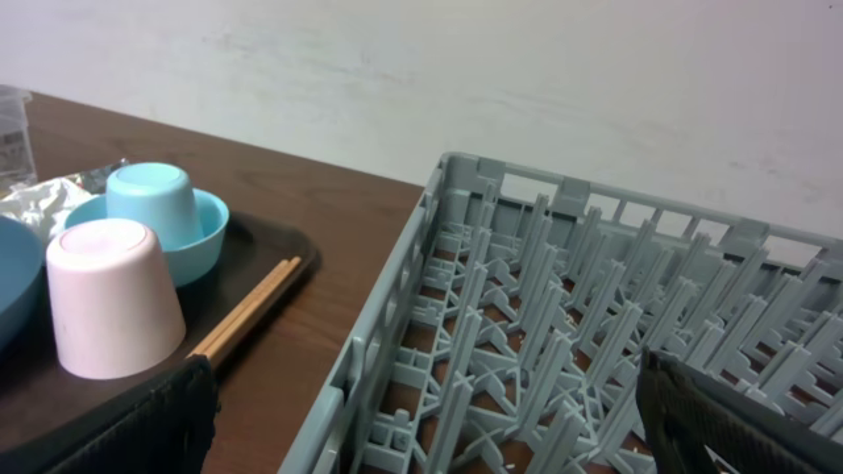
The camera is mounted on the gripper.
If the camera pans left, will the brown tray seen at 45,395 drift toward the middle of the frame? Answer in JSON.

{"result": "yes"}

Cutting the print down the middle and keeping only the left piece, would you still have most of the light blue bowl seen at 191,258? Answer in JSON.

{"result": "yes"}

